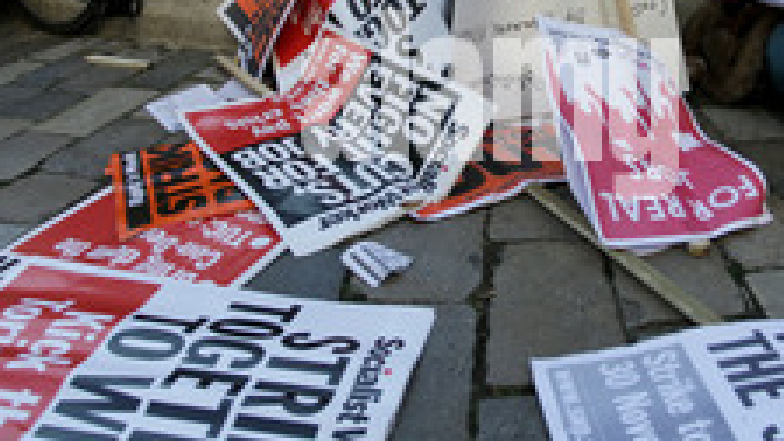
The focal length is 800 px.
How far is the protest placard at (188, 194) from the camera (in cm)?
206.2
